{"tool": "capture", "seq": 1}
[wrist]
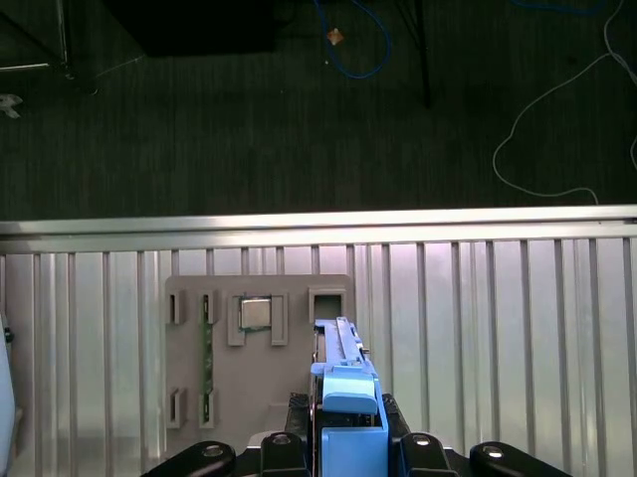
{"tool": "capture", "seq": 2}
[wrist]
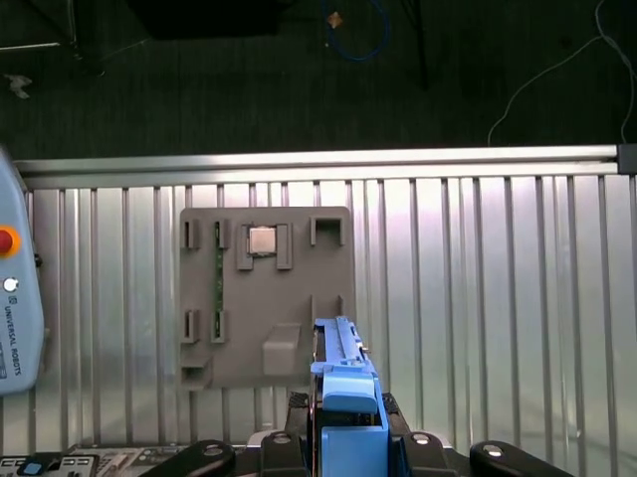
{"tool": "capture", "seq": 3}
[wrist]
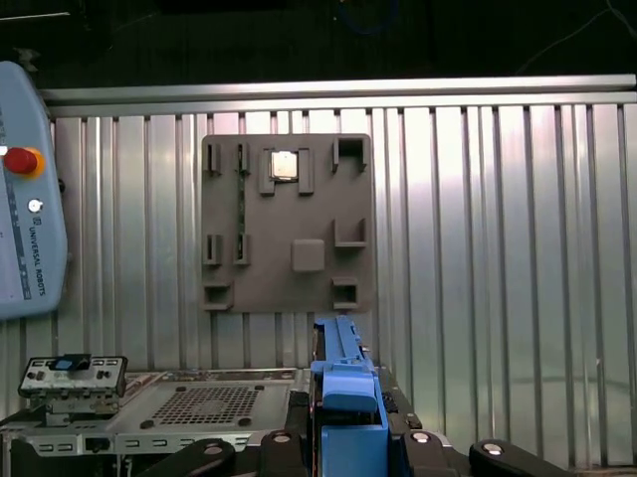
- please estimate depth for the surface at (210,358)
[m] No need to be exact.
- approx. 0.5 meters
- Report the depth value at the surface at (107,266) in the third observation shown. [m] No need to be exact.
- approx. 0.5 meters
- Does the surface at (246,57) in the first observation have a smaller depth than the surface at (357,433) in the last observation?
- nope
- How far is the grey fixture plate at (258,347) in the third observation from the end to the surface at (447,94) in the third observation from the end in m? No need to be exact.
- approx. 1.1 meters
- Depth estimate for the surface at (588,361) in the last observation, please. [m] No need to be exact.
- approx. 0.5 meters
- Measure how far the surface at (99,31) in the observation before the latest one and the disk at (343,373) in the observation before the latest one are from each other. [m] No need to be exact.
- approx. 1.6 meters
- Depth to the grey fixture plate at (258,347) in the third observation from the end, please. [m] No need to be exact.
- approx. 0.4 meters
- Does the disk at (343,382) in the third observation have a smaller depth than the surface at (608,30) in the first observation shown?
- yep
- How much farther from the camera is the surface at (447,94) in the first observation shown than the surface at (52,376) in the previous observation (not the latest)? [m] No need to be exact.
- 0.8 meters
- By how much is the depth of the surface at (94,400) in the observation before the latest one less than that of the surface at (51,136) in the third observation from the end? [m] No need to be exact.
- 0.8 meters
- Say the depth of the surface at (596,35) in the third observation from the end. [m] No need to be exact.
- approx. 1.3 meters
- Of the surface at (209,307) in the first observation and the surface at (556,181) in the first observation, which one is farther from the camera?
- the surface at (556,181) in the first observation
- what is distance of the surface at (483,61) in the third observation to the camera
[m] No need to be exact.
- approx. 1.3 meters
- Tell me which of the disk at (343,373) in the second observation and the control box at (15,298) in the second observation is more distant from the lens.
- the control box
